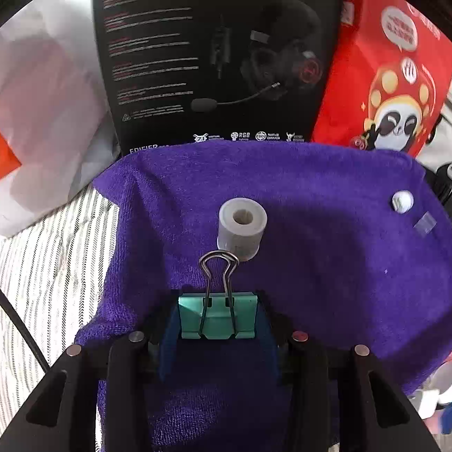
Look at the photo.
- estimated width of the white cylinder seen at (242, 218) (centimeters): 2.6
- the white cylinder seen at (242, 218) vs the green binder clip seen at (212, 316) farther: white cylinder
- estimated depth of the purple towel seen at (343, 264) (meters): 0.141
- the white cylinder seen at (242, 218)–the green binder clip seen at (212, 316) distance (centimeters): 6.1
